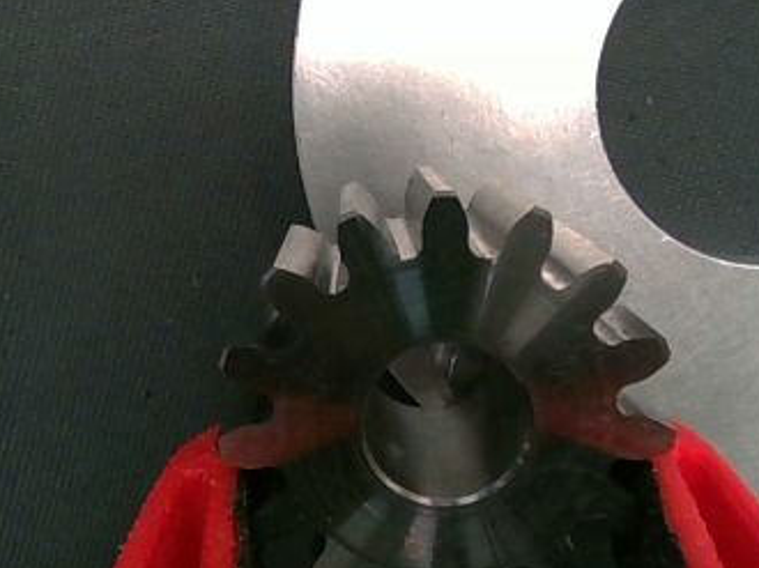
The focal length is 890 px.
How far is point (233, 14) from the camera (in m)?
0.14
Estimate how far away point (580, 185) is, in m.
0.13
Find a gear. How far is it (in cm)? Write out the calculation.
Location: (449, 474)
Endpoints: (264, 279), (587, 519)
Apparent size = √((587 - 264)² + (519 - 279)²) = 402 px
Actual size ≈ 3.8 cm
Depth = focal length × actual size / apparent size = 890 × 3.8 / 402 = 8.4 cm
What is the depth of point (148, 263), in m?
0.14
